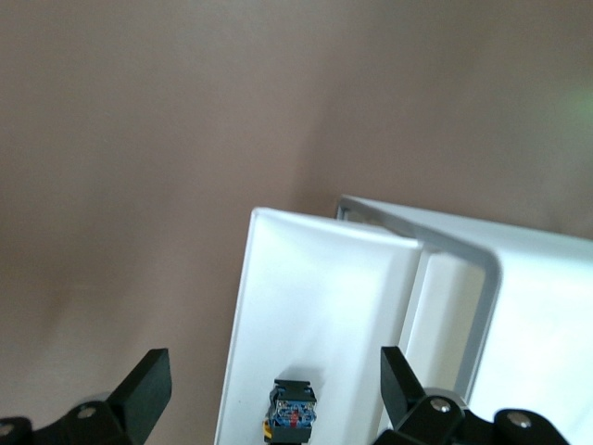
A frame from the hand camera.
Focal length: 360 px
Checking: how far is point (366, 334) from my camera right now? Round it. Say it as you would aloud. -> thirty-two centimetres
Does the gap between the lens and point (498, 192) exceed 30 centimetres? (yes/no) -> yes
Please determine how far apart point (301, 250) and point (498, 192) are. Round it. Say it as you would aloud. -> thirty-three centimetres
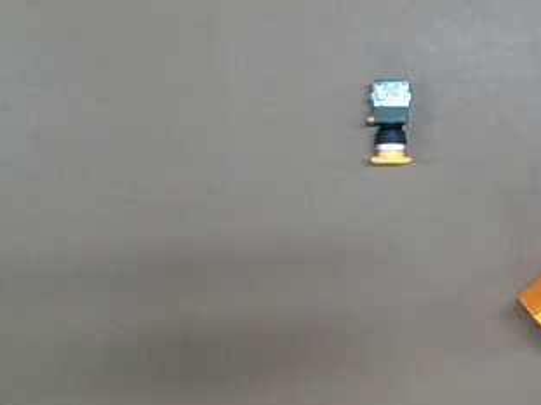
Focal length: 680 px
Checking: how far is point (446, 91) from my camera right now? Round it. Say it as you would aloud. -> sixty-three centimetres
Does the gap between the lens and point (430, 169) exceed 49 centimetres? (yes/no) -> yes
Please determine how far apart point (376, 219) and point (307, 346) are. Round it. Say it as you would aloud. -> fifteen centimetres
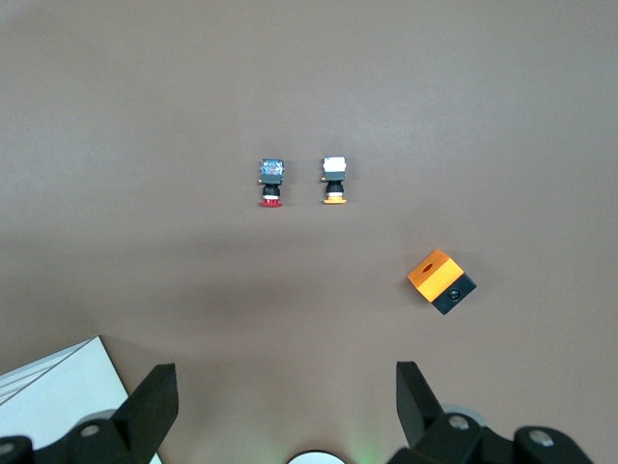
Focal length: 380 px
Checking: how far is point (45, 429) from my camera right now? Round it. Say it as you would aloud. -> fifty-three centimetres
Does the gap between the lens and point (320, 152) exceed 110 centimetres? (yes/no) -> no
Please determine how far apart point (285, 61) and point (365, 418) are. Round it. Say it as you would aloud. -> sixty-six centimetres
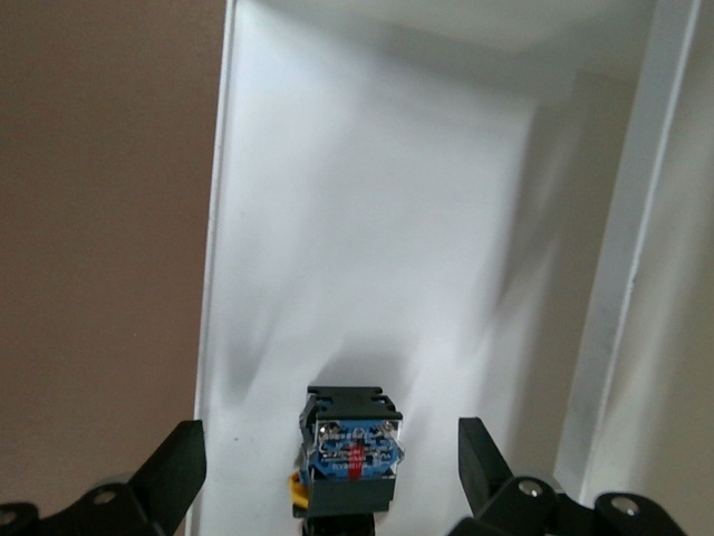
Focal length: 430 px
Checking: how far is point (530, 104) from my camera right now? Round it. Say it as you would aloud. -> eighteen centimetres
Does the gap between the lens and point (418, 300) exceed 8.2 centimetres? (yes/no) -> yes
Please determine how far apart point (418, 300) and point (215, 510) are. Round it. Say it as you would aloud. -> twelve centimetres
